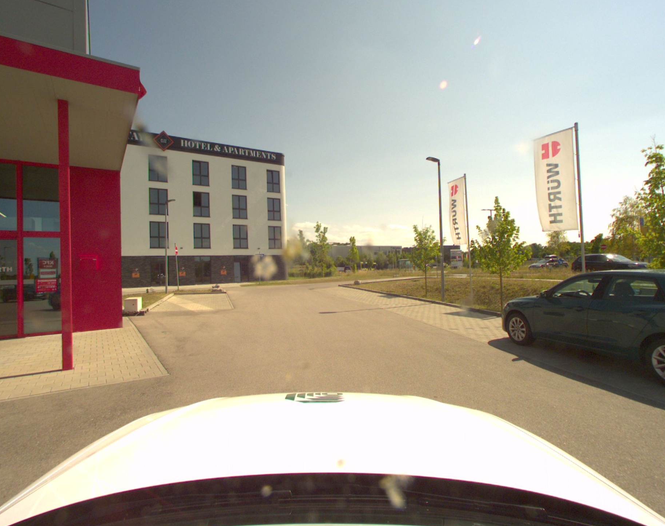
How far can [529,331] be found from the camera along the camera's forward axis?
680cm

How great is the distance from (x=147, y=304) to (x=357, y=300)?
30.2 ft

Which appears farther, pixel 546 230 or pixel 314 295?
pixel 314 295

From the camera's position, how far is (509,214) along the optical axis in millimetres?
16951

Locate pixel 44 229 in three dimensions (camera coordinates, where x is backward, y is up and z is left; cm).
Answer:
(-783, 78, 680)

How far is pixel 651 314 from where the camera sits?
4.75m

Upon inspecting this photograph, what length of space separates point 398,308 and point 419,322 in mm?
3283

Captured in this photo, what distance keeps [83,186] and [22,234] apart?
1694 mm

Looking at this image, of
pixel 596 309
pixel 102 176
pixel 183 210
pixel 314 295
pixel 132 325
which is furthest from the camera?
pixel 183 210

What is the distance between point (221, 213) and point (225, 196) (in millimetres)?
1884

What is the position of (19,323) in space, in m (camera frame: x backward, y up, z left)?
(-7.51, -1.36, 7.13)

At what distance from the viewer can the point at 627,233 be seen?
11.2 m

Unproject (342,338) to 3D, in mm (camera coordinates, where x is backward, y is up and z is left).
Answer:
(-7368, -1538, -155)

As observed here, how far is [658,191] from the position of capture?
1122 centimetres

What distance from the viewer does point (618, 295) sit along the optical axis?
5469 millimetres

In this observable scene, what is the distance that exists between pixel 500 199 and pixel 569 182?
128 inches

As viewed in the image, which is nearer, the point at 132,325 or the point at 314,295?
the point at 132,325

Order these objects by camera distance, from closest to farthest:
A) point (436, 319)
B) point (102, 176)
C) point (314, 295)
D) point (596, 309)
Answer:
point (596, 309), point (102, 176), point (436, 319), point (314, 295)

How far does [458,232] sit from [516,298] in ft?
49.1

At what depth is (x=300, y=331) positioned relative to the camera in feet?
26.8

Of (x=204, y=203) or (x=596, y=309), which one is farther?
(x=204, y=203)

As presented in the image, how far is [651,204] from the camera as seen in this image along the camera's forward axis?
10896mm

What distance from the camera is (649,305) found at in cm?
482
